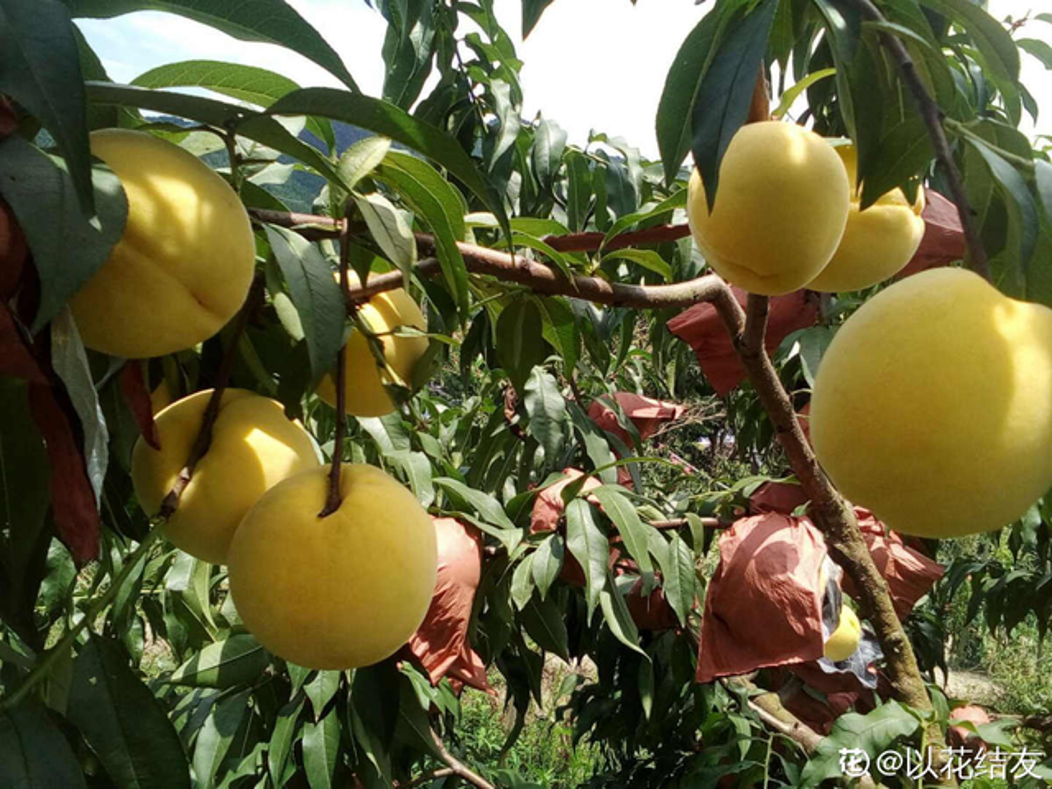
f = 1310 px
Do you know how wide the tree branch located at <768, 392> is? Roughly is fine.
approx. 16 mm
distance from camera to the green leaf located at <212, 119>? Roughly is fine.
approx. 474 mm
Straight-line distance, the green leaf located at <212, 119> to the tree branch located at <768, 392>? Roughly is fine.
approx. 373 mm
